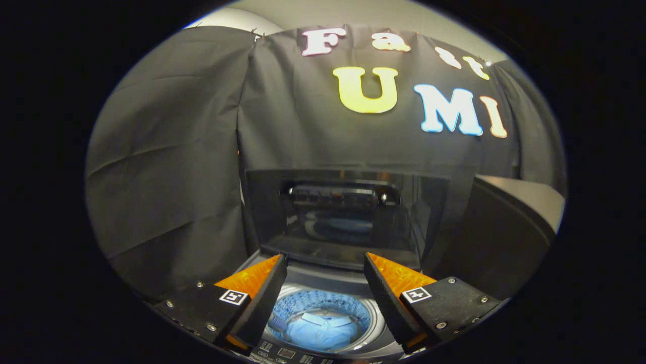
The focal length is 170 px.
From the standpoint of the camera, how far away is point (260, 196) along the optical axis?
0.29m

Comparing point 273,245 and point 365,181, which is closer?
point 365,181

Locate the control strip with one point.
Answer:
(288, 354)

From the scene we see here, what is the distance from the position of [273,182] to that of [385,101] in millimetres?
699

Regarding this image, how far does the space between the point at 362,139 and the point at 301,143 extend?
0.909 ft

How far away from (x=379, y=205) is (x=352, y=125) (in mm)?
585

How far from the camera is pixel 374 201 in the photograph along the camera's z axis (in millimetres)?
237

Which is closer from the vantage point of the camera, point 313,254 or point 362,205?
point 362,205

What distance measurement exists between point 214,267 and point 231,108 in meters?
0.85

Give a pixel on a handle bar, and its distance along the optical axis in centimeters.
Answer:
[341, 192], 24.2 centimeters

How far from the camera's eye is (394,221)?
243 millimetres

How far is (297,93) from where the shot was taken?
657 mm

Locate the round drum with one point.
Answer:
(323,304)

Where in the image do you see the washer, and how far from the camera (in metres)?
(330, 275), 0.281 metres

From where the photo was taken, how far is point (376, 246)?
0.27 m

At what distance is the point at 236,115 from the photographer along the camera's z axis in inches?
24.55

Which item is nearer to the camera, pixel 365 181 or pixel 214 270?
pixel 365 181

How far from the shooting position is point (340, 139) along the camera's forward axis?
0.71m

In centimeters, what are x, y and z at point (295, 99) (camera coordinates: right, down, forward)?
(-15.2, -48.3, 66.3)

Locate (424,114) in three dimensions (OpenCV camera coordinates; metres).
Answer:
(0.464, -0.407, 0.615)

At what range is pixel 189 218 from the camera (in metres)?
0.48

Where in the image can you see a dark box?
[509, 232]

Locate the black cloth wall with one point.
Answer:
(176,151)
